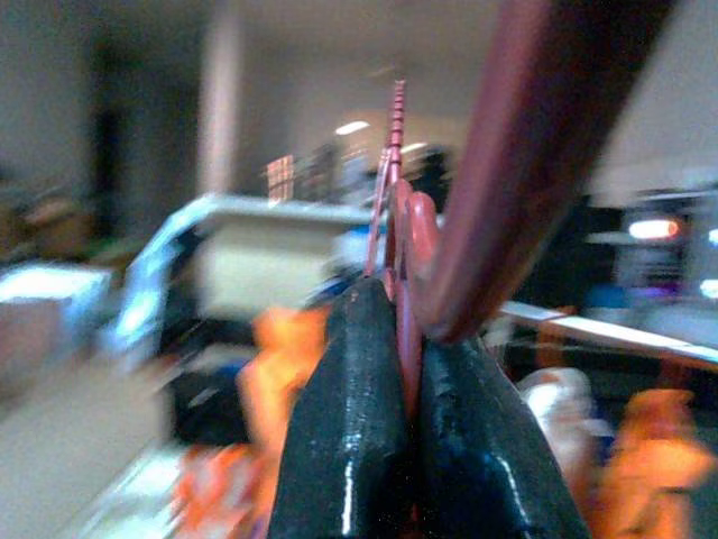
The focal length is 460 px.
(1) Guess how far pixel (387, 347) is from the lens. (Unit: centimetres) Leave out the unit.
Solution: 6.9
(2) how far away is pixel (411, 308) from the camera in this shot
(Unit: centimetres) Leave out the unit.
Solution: 7.0
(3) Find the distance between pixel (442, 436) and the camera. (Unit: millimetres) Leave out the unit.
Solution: 60
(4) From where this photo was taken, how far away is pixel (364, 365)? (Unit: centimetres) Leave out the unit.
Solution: 6.5
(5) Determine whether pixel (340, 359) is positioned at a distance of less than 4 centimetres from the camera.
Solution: No
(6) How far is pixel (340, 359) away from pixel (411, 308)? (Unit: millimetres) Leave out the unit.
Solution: 14
